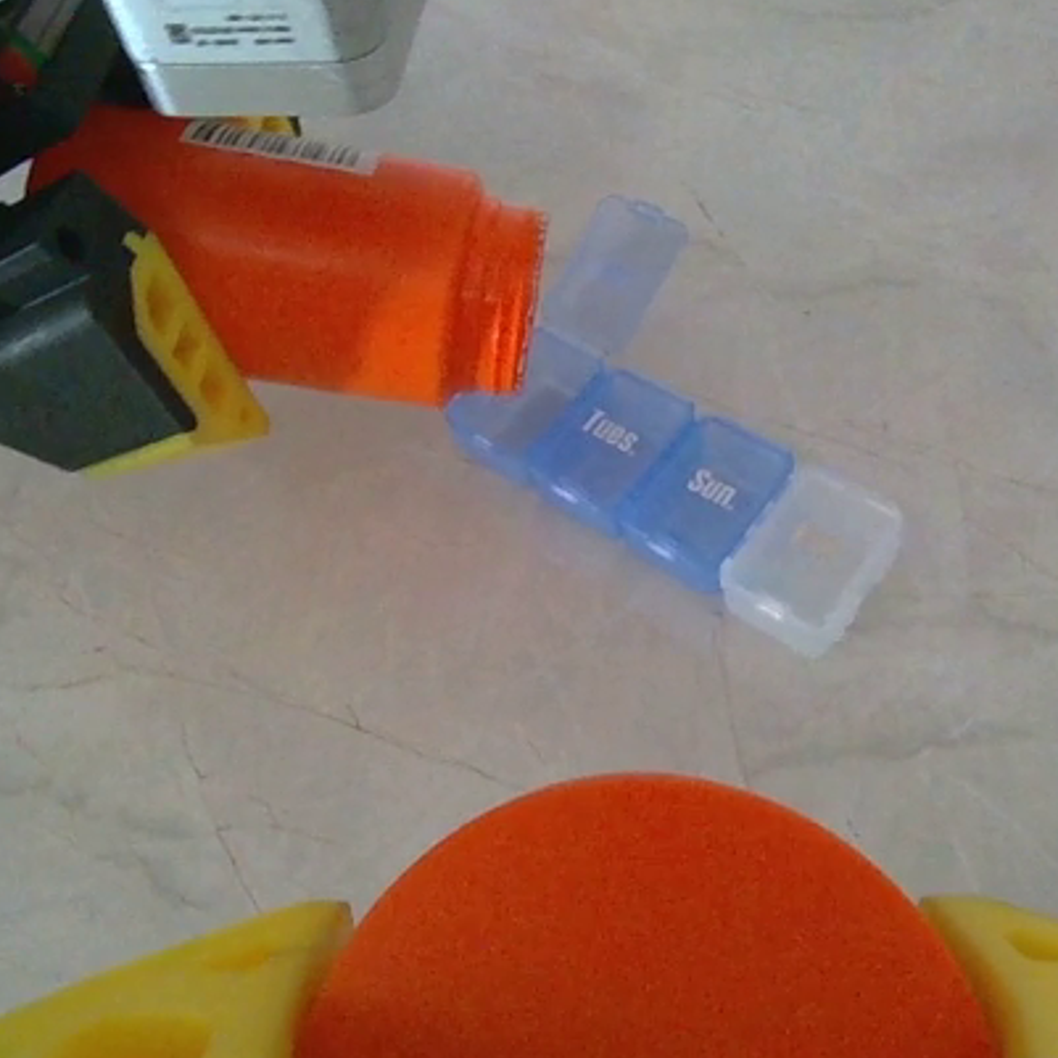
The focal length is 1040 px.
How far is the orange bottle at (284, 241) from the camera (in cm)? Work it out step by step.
Actual size ≈ 4.6 cm
Edges: (260, 377), (298, 162)
Size in pixels = √((298 − 260)² + (377 − 162)²) = 218 px
Distance from the camera = focal length × actual size / size in pixels = 1040 × 4.6 / 218 = 21.9 cm
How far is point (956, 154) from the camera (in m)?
0.327
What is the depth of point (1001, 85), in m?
0.341
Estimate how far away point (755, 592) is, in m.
0.238
